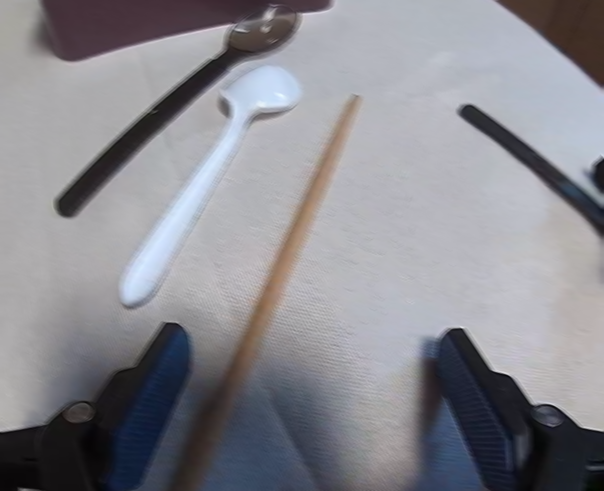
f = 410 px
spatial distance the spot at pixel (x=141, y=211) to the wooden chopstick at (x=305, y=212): 62 mm
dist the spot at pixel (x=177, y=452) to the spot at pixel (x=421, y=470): 72 mm
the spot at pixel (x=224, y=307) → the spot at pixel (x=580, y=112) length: 240 mm
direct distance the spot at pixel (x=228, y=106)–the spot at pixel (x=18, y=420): 154 mm
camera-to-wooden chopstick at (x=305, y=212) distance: 148 mm
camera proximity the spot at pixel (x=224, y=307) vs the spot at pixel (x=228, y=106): the spot at pixel (x=224, y=307)
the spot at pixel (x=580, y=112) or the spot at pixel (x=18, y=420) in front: the spot at pixel (x=18, y=420)
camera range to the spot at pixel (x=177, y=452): 104 mm
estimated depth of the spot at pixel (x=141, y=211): 144 mm
